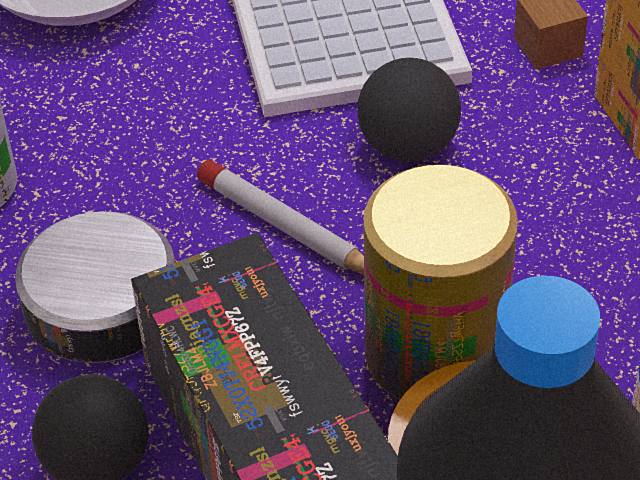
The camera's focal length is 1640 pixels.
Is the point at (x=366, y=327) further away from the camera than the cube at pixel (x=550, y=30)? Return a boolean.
false
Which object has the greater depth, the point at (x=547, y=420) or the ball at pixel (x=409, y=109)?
the ball at pixel (x=409, y=109)
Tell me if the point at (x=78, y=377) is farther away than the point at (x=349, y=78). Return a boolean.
false
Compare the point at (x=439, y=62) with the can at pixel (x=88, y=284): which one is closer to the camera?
the can at pixel (x=88, y=284)
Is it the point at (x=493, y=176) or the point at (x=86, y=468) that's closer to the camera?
the point at (x=86, y=468)
